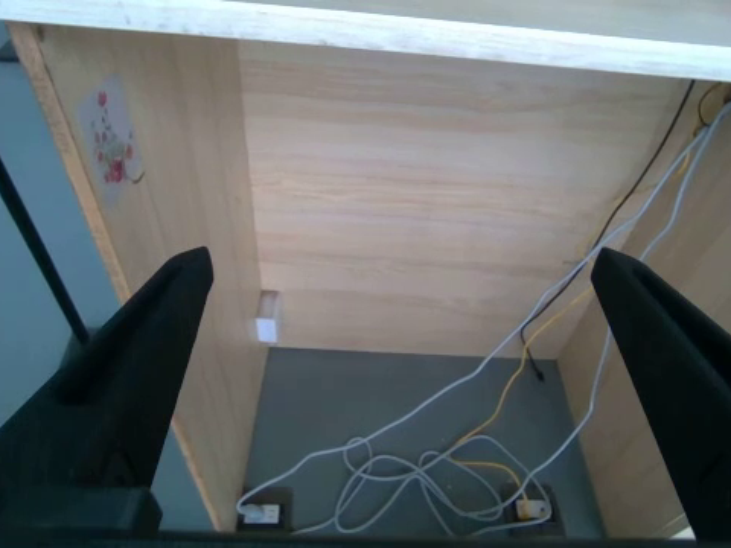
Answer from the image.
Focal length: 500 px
Tell me how far into the scene pixel (401, 242) sits, measured from the camera. -> 104.1 cm
Estimate the real-world distance between pixel (70, 238) and pixel (474, 76). -> 116.1 cm
Compute the norm of the vector from pixel (401, 242) to pixel (121, 152). -> 72.4 cm
How far does pixel (121, 152) lie from the point of view of this shot? -> 36.0 cm
how far away is pixel (70, 238) from the camera in this shot -> 139.7 cm
Say how far pixel (524, 267) is from pixel (305, 417). -> 59.7 cm
What distance is pixel (305, 417) from the camera at? -> 117.0 cm
